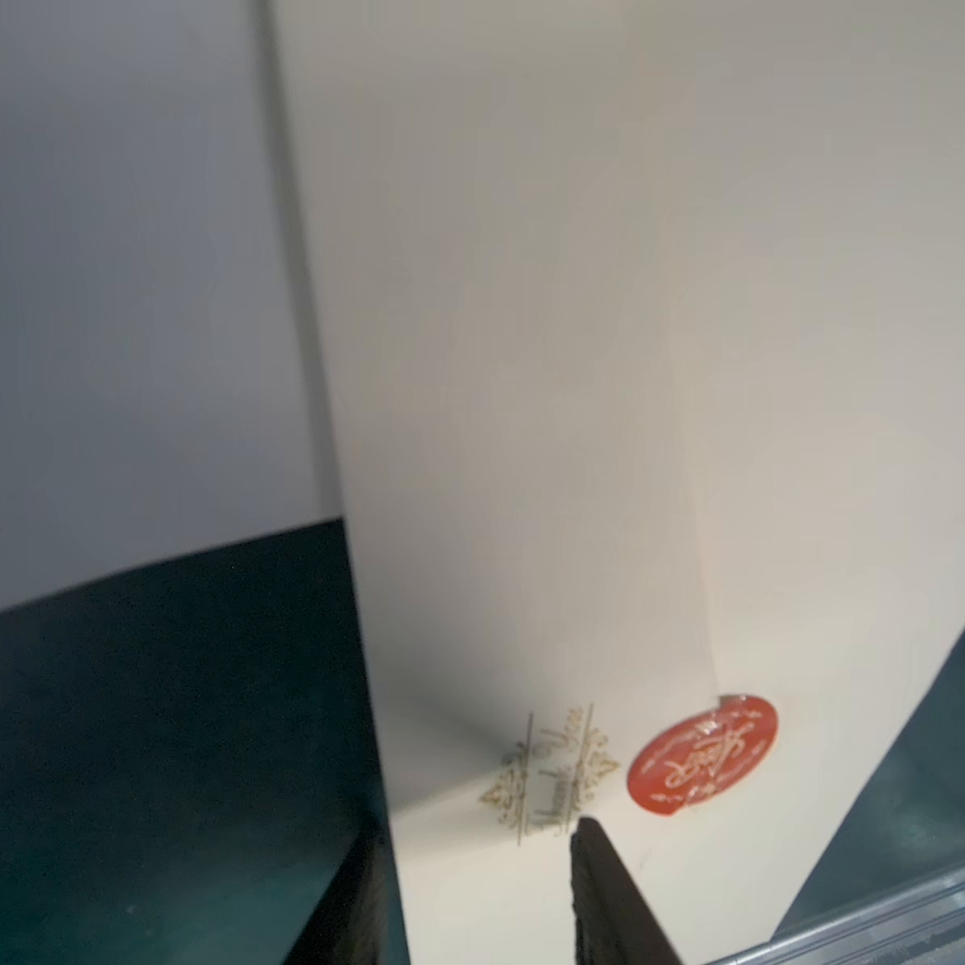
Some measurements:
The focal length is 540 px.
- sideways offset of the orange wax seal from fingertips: 4.2 centimetres to the right
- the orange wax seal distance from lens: 10.4 centimetres
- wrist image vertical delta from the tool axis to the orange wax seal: 0.4 centimetres up
